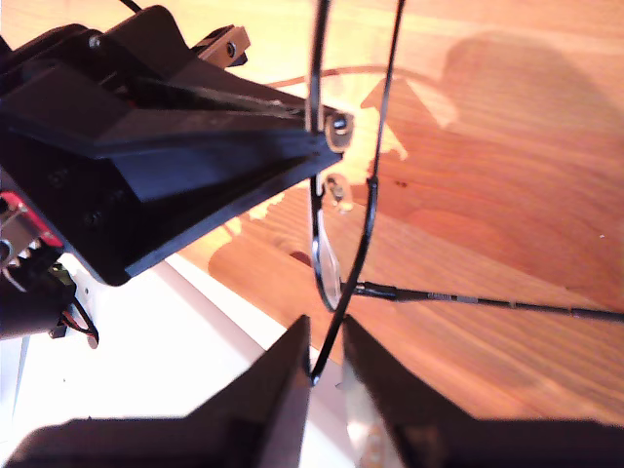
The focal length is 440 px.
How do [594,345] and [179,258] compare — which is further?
[179,258]

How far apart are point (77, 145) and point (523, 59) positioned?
0.17m

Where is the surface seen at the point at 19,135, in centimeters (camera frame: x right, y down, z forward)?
(-7.5, -2.5, 11.1)

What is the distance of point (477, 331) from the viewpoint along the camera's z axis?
19.6cm

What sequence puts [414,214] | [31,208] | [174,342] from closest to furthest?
[31,208]
[414,214]
[174,342]

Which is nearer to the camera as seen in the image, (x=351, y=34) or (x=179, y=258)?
(x=351, y=34)

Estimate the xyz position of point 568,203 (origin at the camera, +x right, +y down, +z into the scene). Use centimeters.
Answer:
(9.8, -1.3, 17.4)

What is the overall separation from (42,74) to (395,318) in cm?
17.4

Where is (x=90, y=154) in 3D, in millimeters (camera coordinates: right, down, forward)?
(-58, -21, 113)

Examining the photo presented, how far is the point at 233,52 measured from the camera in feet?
0.64

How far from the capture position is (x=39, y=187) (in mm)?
116

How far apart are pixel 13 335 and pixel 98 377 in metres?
0.07

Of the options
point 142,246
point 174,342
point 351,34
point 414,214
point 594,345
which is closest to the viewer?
point 142,246

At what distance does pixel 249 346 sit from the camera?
0.29 m

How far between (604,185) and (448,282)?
0.07 metres

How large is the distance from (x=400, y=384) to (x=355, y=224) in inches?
5.86

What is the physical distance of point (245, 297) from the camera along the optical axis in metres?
0.29

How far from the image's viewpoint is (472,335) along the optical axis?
19.8 centimetres

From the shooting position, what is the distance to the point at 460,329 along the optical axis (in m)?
0.20

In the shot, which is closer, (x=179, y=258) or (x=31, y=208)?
(x=31, y=208)

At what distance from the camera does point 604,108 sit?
0.544 feet

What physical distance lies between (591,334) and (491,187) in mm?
69

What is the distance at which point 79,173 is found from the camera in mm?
125
